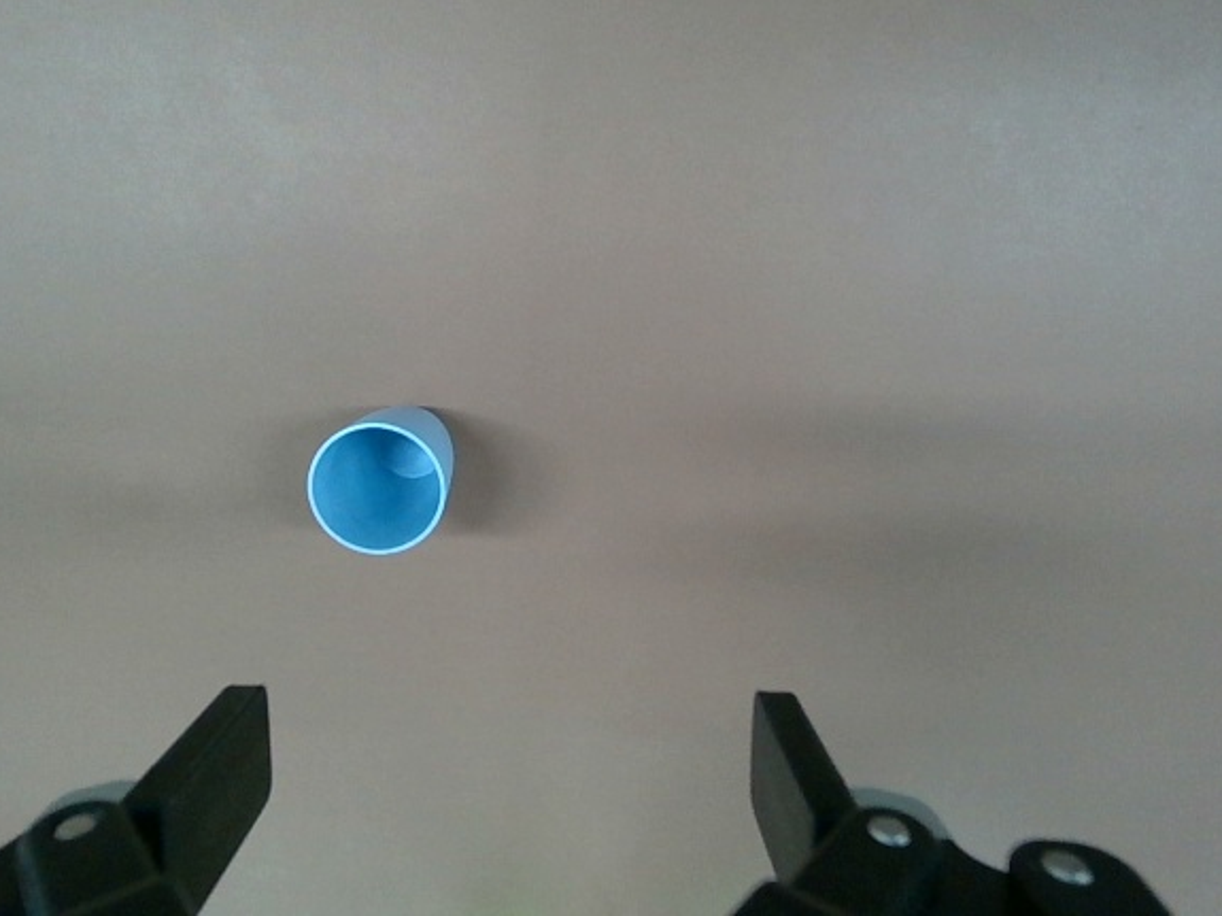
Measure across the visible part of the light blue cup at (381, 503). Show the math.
Physical size ≈ 8.3 cm
Edges: (381, 411), (381, 553)
Size in pixels = 553 - 411 = 142 px
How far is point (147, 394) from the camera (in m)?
0.560
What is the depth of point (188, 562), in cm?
58.5
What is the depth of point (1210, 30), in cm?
50.8
